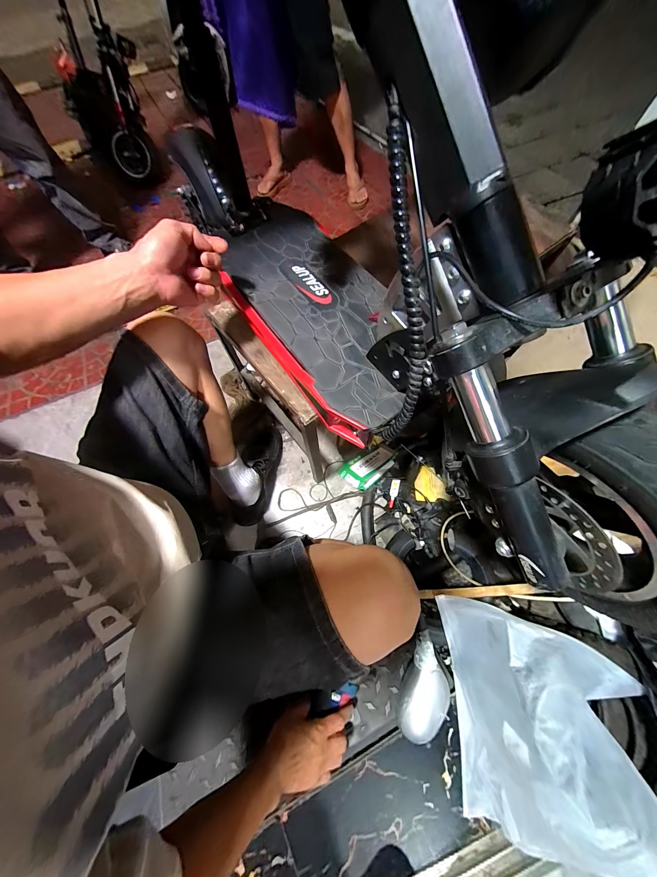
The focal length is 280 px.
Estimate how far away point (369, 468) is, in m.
0.81
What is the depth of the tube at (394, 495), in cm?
77.4
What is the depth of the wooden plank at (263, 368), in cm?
55.3
